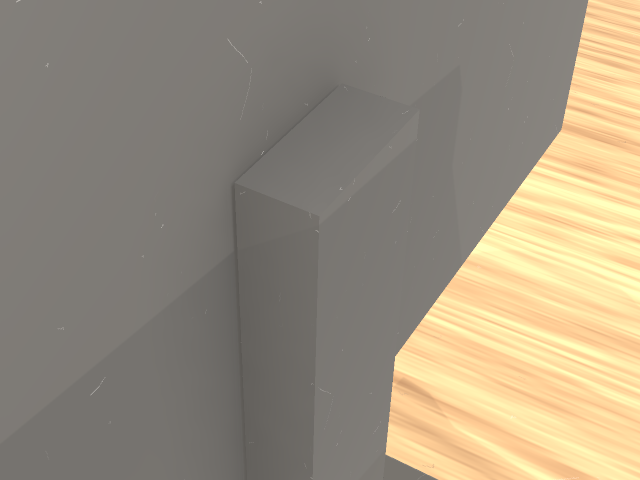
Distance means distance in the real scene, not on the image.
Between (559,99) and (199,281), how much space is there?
340 mm

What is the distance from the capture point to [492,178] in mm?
494

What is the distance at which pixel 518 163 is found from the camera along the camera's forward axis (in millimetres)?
528

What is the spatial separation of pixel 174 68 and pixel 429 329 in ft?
1.354

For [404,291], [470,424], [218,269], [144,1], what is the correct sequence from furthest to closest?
[470,424] → [404,291] → [218,269] → [144,1]

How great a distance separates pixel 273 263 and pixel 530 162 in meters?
0.306

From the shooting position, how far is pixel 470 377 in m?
0.589

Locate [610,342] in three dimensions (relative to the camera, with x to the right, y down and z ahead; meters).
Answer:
(0.170, 0.060, 0.612)

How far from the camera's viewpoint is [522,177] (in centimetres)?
54.7

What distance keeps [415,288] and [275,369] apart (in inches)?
6.08

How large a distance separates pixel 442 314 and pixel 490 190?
145 mm

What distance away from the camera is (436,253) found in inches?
17.92

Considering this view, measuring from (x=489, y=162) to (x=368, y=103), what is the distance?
196 millimetres

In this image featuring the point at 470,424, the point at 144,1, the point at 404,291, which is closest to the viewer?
the point at 144,1

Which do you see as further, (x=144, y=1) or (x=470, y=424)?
(x=470, y=424)

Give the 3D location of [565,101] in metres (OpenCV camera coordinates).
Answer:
(0.135, -0.076, 0.572)

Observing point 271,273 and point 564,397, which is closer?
point 271,273

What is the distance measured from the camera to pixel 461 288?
64.4 centimetres

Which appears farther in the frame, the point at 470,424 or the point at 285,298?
the point at 470,424

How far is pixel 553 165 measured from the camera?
29.18 inches

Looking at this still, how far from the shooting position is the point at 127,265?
0.777ft

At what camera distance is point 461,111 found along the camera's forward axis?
415mm

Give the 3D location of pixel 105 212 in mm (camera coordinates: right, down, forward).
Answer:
(-46, -6, 222)
